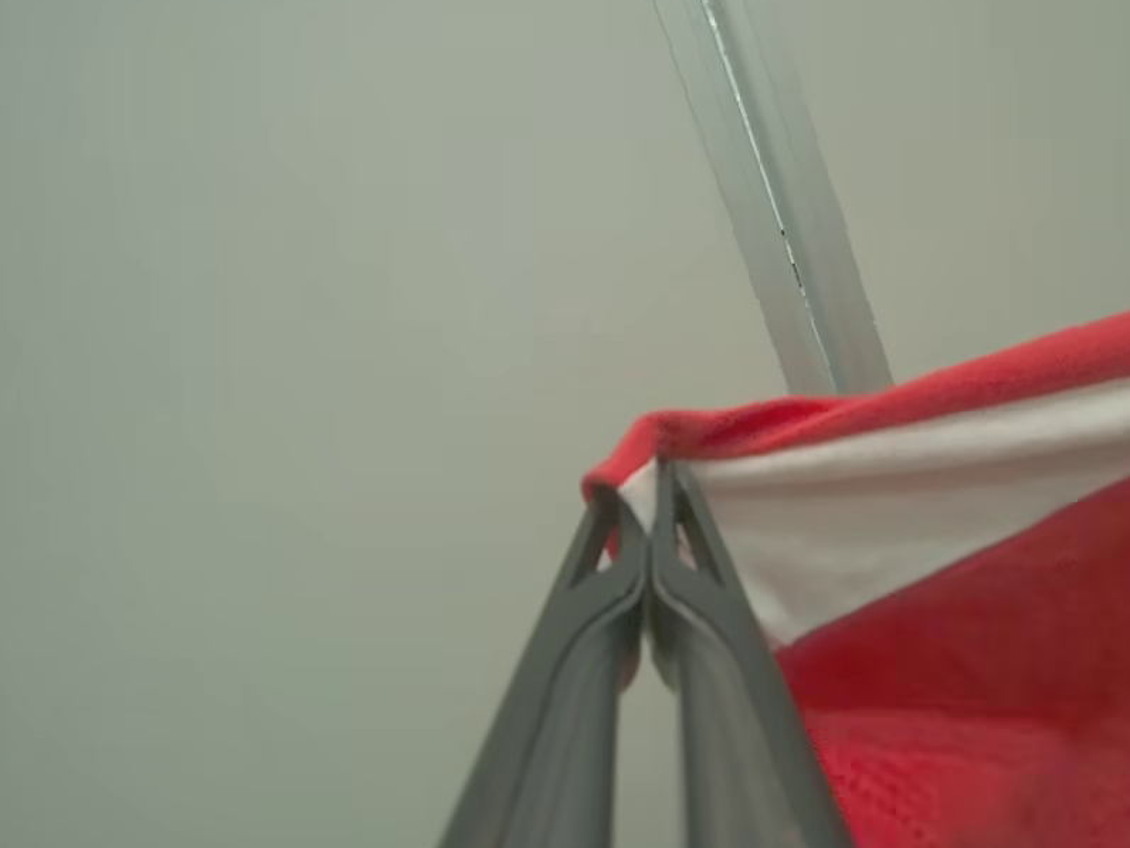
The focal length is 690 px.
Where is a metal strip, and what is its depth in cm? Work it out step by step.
Location: (772, 213)
Edges: (719, 187), (820, 152)
Apparent span = √((820 − 719)² + (187 − 152)²) = 107 px
Real span ≈ 7.0 cm
Depth = focal length × real span ÷ apparent span = 690 × 7.0 ÷ 107 = 45.1 cm
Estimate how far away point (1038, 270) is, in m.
0.458
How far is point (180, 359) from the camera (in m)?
0.393
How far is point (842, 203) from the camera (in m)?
0.440
